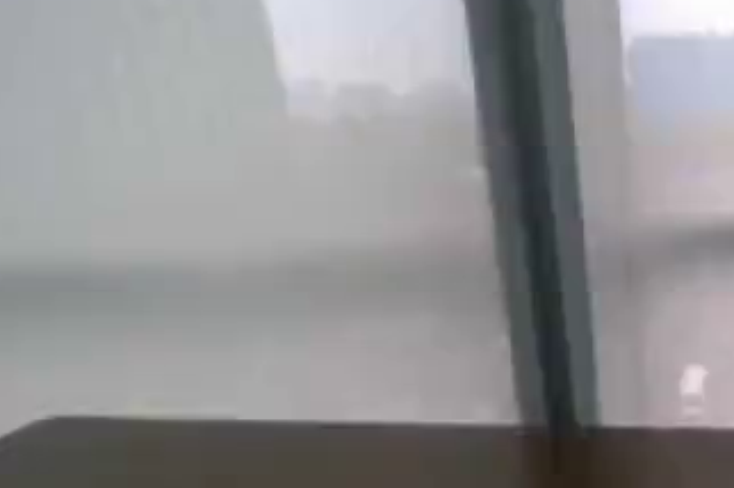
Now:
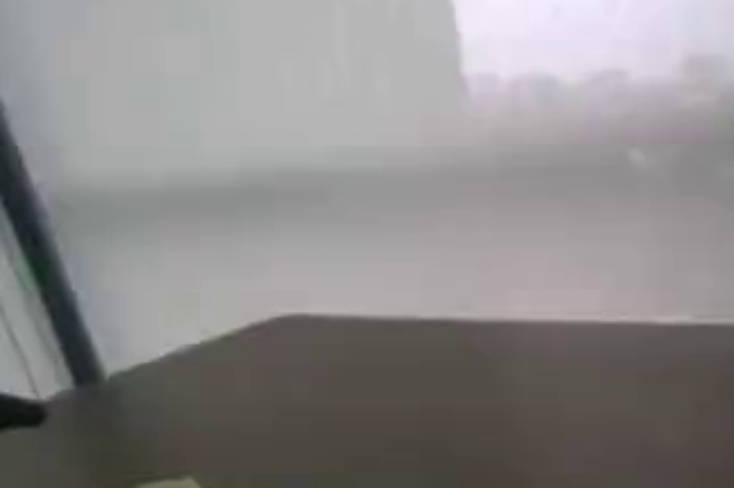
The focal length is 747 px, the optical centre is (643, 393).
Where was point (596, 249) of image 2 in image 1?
[365, 356]
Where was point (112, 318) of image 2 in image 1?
out of view
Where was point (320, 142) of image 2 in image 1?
[93, 250]
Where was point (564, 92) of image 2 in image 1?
[330, 221]
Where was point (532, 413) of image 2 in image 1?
out of view
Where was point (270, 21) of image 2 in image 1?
[36, 136]
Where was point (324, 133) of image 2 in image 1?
[98, 242]
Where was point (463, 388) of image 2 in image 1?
out of view
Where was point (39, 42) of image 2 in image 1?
out of view
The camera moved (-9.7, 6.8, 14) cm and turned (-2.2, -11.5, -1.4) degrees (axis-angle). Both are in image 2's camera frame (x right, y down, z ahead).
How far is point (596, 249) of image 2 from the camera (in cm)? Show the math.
In image 1: (365, 356)
Lens distortion: small
With the camera's turn undone = (365, 356) rotated by (2.2, 11.5, 1.4) degrees = (527, 325)
Disparity in y = 325 - 249 = 76 px
Pixels from centre = 325 - 393 = -68 px
Depth = (focal length * move down - pixels from centre * move ahead) / disparity = (747 * 6.8 - (-68) * 14) / 76 = (5079.6 - (-952)) / 76 = 6031.6 / 76 = 79.4 cm
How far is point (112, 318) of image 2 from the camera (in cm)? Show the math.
In image 1: out of view, so can't triangulate
Depth ~ 108.1 cm
